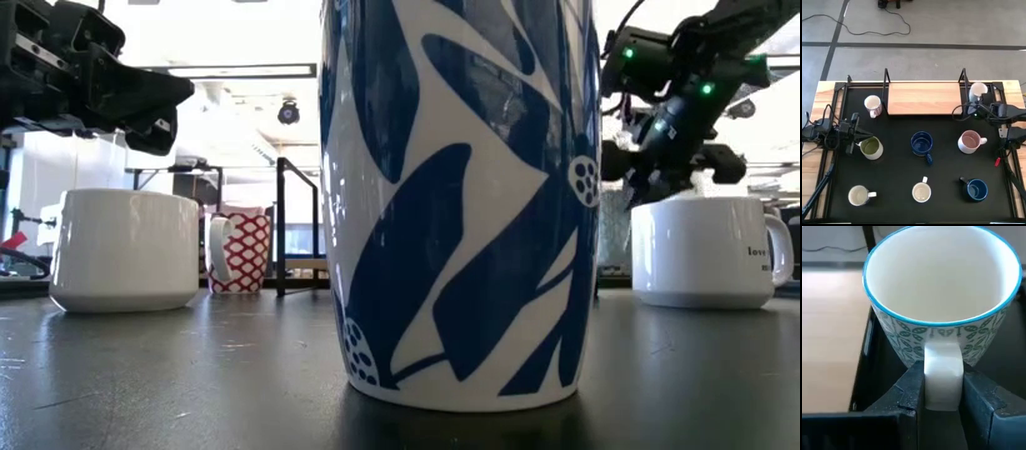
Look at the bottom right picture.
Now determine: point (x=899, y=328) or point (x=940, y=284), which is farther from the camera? point (x=940, y=284)
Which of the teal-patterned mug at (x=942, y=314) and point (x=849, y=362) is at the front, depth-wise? teal-patterned mug at (x=942, y=314)
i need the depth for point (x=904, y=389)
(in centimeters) 7.4
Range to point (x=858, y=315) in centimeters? 22.7
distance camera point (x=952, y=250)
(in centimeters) 13.8
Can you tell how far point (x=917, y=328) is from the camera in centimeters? 9.8
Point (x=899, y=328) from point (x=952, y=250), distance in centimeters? 7.3
